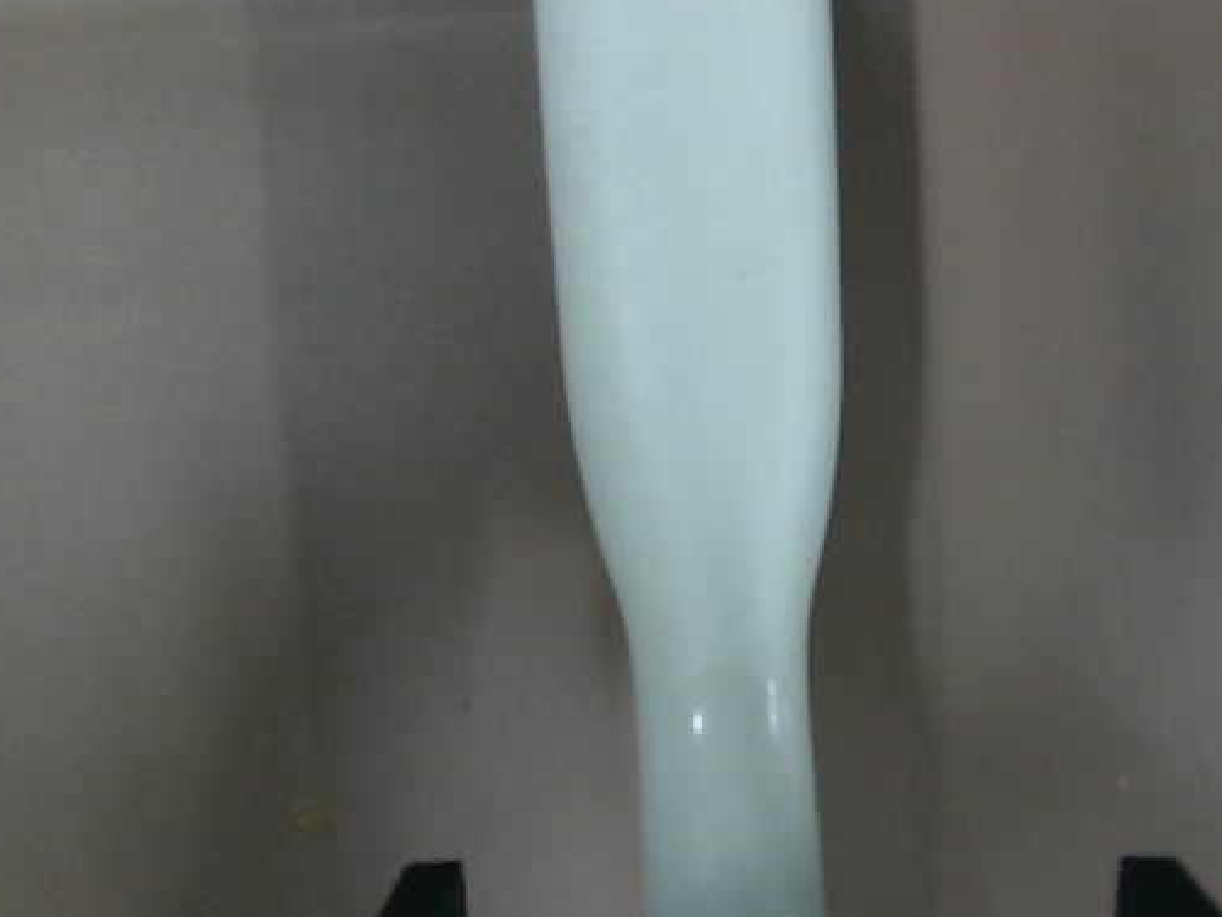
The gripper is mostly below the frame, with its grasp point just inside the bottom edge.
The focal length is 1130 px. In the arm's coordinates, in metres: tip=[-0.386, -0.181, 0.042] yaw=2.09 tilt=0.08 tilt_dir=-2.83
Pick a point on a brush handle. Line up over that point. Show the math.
Brush handle: pixel (684, 10)
Going straight down, the gripper lands at: (801, 890)
Offset right in the image ≈ -0.014 m
Offset up in the image ≈ 0.120 m
Image right, in the arm's axes = (cos(yaw), sin(yaw)) = (cos(2.09), sin(2.09)) = (-0.496, 0.868)
Image up, in the arm's axes = (-sin(yaw), cos(yaw)) = (-0.868, -0.496)
Move = offset right * image right + offset up * image up = -0.014 * (-0.496, 0.868) + 0.120 * (-0.868, -0.496) = (-0.097, -0.072) m
Goal = tip + move = (-0.386, -0.181) + (-0.097, -0.072) = (-0.483, -0.253) m
Distance to move = sqrt((-0.097)^2 + (-0.072)^2) = 0.121 m
Lined up to begin with (within 0.02 m)? 0.121 >= 0.02, so no
